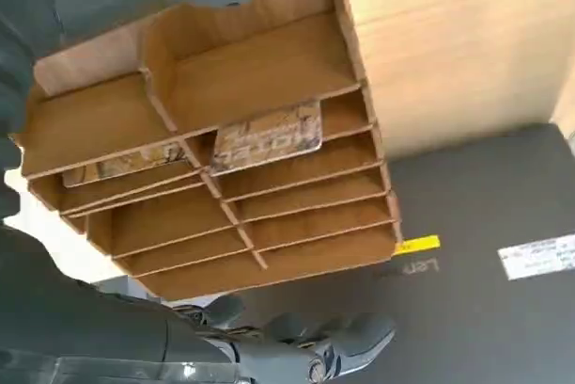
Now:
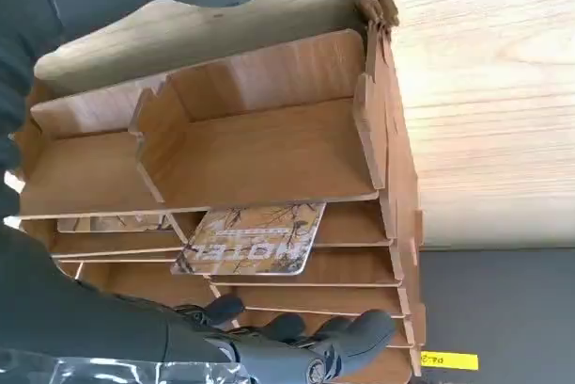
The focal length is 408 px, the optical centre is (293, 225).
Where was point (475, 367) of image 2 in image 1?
[437, 244]
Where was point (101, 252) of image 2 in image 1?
[111, 197]
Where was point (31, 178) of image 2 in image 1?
[29, 142]
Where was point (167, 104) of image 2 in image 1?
[159, 43]
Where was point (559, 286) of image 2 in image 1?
[489, 168]
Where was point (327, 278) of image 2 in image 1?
[321, 172]
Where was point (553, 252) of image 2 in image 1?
[480, 143]
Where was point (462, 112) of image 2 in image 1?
[399, 22]
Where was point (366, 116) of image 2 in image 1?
[348, 16]
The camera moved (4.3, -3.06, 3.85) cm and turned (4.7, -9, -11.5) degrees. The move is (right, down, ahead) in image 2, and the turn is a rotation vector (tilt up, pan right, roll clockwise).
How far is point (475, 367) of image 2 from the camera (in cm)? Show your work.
In image 1: (437, 244)
Lens distortion: small
Corrected for the turn = (437, 244) rotated by (-4.7, 9, 11.5) degrees = (505, 318)
Shift in y = 318 − 367 = -49 px
Pixels from centre = 318 − 225 = 93 px
Depth = (focal length × move down − pixels from centre × move ahead) ÷ shift = (408 × (-3.06) − 93 × 3.85) ÷ (-49) = (-1248.48 − 358.05) ÷ (-49) = -1606.53 ÷ (-49) = 32.8 cm
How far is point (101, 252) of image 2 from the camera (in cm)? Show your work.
In image 1: (111, 197)
Lens distortion: small
Corrected for the turn = (111, 197) rotated by (-4.7, 9, 11.5) degrees = (189, 204)
Shift in x = 189 − 101 = 88 px
Pixels from centre = 189 − 293 = -104 px
Depth = (focal length × move right − pixels from centre × move ahead) ÷ shift = (408 × 4.3 − (-104) × 3.85) ÷ 88 = (1754.4 − (-400.4)) ÷ 88 = 2154.8 ÷ 88 = 24.5 cm
